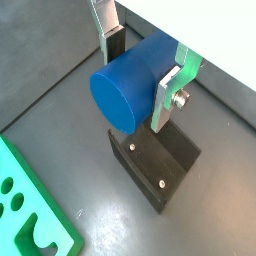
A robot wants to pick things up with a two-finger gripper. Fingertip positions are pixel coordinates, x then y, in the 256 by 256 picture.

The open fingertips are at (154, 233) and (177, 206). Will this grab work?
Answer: No

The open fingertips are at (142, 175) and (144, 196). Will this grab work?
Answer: No

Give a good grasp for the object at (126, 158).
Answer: [[129, 183], [141, 167]]

